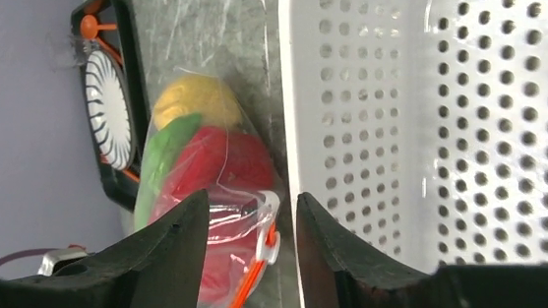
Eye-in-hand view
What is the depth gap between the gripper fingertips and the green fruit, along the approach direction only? 4.7 inches.
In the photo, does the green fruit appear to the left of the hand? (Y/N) Y.
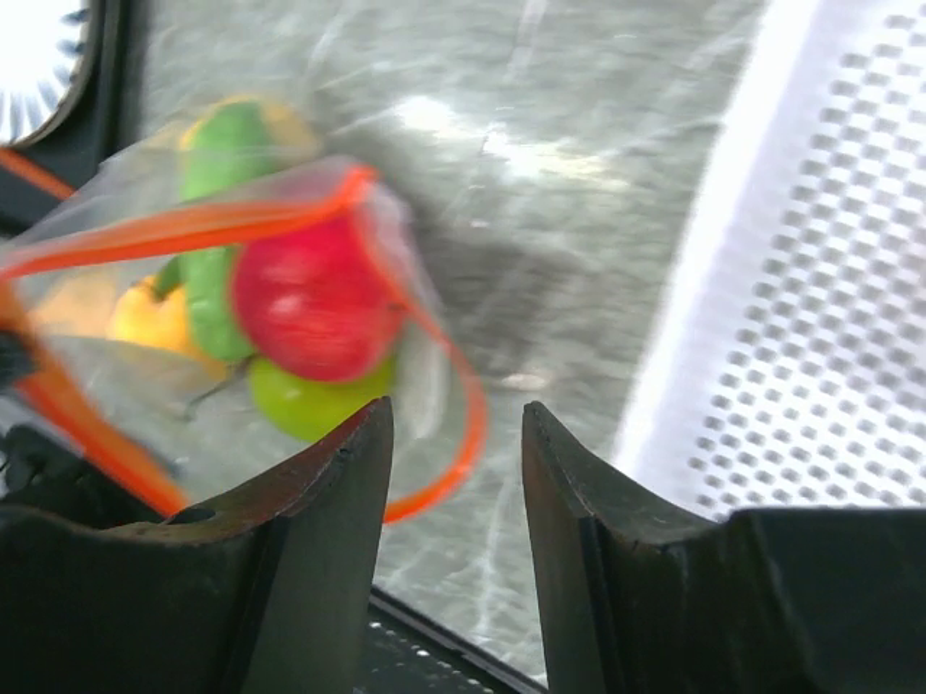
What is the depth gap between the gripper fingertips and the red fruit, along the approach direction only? 2.6 inches.
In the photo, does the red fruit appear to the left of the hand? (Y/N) Y.
